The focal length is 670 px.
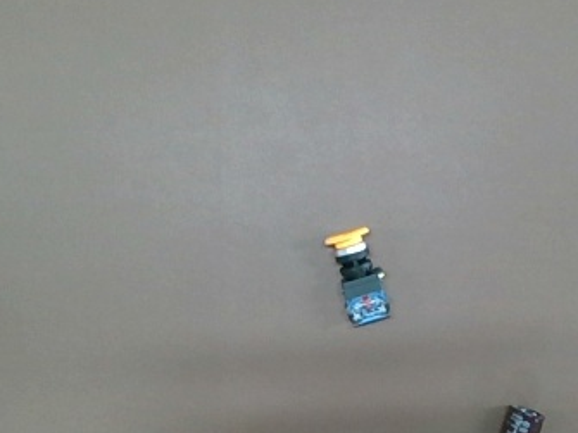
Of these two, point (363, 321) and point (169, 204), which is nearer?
point (363, 321)

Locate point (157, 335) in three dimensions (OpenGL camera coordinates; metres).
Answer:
(-0.115, -0.106, -0.594)

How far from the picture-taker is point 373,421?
582mm

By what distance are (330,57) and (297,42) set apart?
0.03 m

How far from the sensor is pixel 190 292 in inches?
23.34

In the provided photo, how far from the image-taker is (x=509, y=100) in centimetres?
58.0

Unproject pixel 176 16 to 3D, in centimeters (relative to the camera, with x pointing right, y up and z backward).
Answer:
(-9.5, 17.1, -59.7)

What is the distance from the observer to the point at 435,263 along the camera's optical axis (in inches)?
22.89

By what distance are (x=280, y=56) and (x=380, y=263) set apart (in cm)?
19.9

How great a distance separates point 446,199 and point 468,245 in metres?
0.05

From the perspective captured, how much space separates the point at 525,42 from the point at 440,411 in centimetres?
33.3

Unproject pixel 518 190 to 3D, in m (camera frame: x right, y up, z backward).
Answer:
(0.202, 0.023, -0.578)

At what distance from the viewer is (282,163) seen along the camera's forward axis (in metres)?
0.59

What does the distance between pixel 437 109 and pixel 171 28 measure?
0.787 ft

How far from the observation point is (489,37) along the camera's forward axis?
0.58 metres

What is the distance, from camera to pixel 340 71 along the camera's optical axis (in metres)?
0.59

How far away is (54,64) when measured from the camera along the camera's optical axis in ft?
1.98

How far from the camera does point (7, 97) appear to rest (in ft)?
1.98

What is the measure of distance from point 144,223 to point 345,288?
18.6 centimetres

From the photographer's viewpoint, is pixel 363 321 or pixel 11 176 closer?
pixel 363 321
